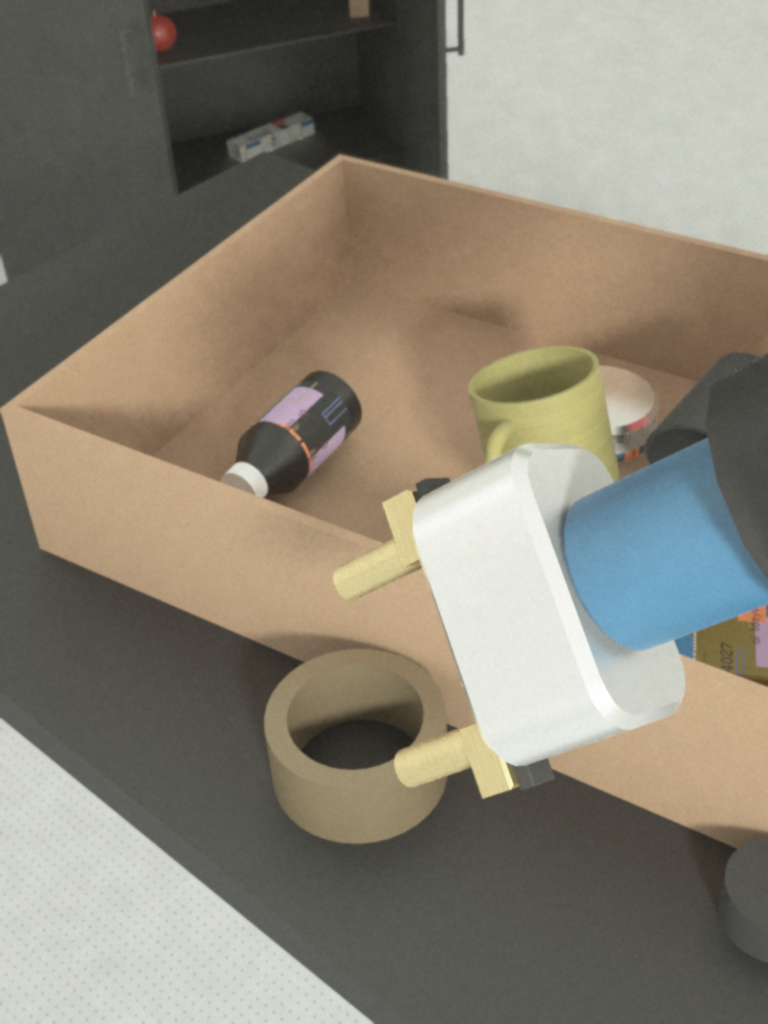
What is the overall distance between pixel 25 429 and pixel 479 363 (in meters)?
0.38

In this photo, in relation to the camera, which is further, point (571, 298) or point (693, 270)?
point (571, 298)

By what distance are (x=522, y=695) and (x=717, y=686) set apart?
0.27 metres

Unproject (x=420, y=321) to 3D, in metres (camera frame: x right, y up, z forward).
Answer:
(0.031, 0.160, 1.124)

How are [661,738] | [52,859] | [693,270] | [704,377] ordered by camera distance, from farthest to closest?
[52,859] → [693,270] → [704,377] → [661,738]

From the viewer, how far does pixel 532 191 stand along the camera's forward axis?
3179 millimetres

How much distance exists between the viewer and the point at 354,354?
109.1 cm

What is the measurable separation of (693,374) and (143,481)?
0.46 metres

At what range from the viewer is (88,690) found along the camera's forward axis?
82.8 centimetres

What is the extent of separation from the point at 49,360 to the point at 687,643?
58.4 cm

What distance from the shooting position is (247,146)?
2.74 m

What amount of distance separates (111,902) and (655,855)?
3.903 ft

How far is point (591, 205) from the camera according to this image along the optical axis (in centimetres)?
311.4

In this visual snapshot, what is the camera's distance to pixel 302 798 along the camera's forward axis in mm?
723

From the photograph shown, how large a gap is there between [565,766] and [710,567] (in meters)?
0.40

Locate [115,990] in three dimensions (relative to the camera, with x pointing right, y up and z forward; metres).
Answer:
(-0.331, -0.590, 1.652)

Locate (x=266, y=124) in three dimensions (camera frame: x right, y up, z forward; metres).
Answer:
(-0.253, 0.834, 2.883)

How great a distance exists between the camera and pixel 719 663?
2.638 ft

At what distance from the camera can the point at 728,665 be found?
80.3 centimetres

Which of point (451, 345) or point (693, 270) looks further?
point (451, 345)

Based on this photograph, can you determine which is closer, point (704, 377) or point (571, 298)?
point (704, 377)

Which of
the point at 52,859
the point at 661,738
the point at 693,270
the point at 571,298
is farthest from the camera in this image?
the point at 52,859

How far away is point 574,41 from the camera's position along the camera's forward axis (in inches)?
151.93
